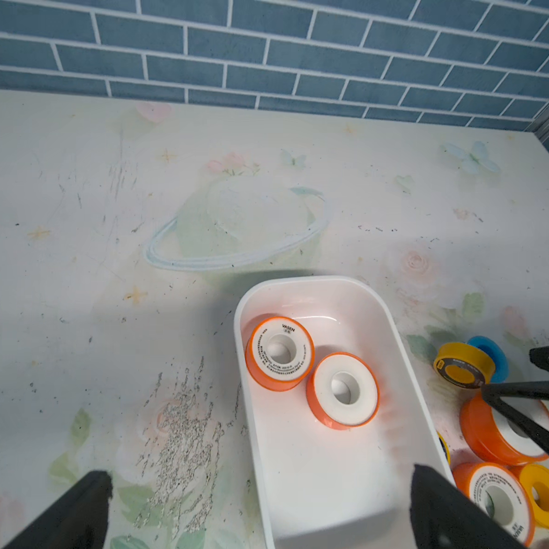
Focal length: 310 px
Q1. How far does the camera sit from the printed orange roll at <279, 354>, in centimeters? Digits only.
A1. 33.8

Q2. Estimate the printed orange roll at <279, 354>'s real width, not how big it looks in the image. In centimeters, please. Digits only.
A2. 7.0

